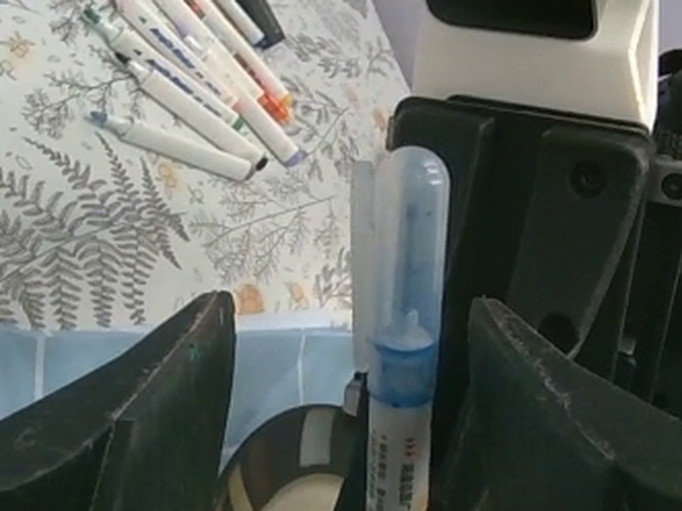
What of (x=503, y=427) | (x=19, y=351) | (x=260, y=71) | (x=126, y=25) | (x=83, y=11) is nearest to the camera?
(x=503, y=427)

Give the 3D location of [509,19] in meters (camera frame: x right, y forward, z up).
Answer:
(0.039, 0.185, 0.055)

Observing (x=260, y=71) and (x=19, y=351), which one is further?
(x=260, y=71)

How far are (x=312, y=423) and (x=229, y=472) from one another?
0.224 feet

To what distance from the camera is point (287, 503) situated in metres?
0.383

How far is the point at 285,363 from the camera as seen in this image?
429 mm

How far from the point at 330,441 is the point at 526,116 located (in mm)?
269

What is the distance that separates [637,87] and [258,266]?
0.304 meters

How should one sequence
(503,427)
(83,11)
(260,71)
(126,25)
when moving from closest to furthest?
(503,427)
(83,11)
(126,25)
(260,71)

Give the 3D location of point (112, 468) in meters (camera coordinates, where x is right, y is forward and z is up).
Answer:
(-0.022, 0.078, -0.020)

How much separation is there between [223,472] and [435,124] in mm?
213

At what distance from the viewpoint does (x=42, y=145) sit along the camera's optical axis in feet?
1.189

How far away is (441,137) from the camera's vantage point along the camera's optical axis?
0.586 ft

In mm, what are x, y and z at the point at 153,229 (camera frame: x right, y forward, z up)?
(-92, 401, 13)

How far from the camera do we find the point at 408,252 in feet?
0.385

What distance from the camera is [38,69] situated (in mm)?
377

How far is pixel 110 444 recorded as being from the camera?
0.082 metres

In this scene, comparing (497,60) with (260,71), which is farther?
(260,71)

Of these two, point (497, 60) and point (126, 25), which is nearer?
point (497, 60)

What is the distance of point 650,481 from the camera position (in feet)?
0.218

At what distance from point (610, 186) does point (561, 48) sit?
0.135 ft

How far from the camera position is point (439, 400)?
0.168 meters

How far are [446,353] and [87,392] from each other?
9.1 centimetres
